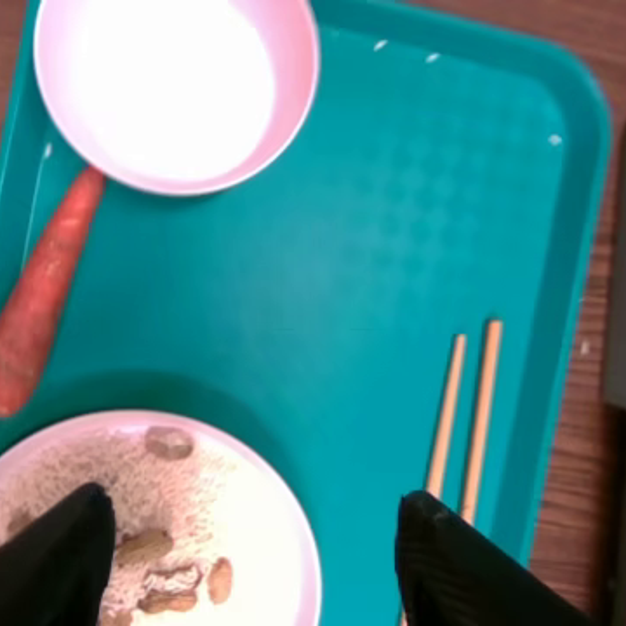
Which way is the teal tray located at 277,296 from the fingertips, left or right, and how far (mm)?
right by 11 mm
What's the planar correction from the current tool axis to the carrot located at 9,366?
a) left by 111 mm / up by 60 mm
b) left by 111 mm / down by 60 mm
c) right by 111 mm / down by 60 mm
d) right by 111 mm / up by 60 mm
b)
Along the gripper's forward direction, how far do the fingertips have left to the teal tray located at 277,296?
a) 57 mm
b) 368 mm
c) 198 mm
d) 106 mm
c)
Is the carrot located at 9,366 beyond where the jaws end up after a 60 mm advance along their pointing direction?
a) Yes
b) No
a)
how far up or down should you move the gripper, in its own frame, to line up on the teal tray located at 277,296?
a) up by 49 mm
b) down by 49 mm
b)
